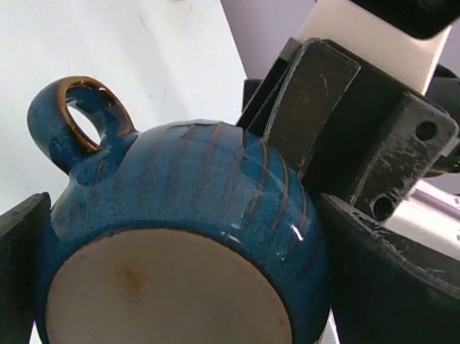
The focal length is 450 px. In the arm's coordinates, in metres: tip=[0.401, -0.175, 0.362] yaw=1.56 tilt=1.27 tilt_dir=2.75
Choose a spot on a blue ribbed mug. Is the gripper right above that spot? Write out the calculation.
Blue ribbed mug: at (182, 305)
Where the gripper would land: (186, 202)
Error right in the picture ≈ -0.028 m
Error up in the picture ≈ -0.029 m
Picture right, in the arm's axes = (cos(yaw), sin(yaw)) = (cos(1.56), sin(1.56)) = (0.011, 1.000)
Picture up, in the arm's axes = (-sin(yaw), cos(yaw)) = (-1.000, 0.011)
Move = error right · picture right + error up · picture up = -0.028 · (0.011, 1.000) + (-0.029) · (-1.000, 0.011) = (0.029, -0.028) m
New position = tip + move = (0.401, -0.175) + (0.029, -0.028) = (0.430, -0.203) m
Distance to move = √(0.029² + (-0.028)²) = 0.040 m
Lined up (within 0.02 m)? 0.040 ≥ 0.02, so no
